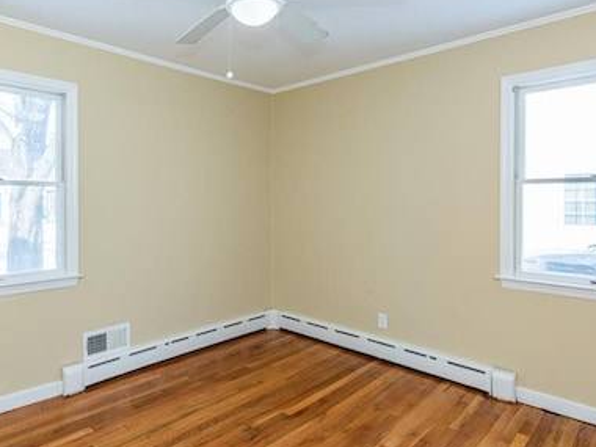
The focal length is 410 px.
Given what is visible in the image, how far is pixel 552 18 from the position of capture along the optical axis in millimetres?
2947

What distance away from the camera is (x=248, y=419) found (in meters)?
2.68

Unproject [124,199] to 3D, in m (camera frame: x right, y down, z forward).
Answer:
(-1.45, -0.20, 3.21)

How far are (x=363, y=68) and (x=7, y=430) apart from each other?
3906mm

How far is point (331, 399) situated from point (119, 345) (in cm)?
170

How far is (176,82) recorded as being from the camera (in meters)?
3.55

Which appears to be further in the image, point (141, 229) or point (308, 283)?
point (308, 283)

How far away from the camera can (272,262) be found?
4.63 meters

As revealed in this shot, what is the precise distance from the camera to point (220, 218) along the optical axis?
4.04 m

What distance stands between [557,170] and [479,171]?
46cm

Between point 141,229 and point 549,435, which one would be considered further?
point 141,229

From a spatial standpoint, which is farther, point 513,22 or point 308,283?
point 308,283

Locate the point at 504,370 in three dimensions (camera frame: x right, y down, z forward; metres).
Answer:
(1.45, 1.06, 3.23)

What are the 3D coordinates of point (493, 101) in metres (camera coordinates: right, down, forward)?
(1.39, -0.90, 3.21)

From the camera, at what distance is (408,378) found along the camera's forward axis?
3.45 metres

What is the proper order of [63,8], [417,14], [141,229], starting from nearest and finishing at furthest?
[63,8] → [417,14] → [141,229]

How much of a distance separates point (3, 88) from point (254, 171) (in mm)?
2441

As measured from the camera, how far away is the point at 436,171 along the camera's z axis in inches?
138

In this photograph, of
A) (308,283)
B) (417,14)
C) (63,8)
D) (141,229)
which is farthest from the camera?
(308,283)

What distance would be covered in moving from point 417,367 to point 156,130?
2.98m

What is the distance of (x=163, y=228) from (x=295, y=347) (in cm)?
171

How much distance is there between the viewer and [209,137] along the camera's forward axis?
387cm

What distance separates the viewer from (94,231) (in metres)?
3.01
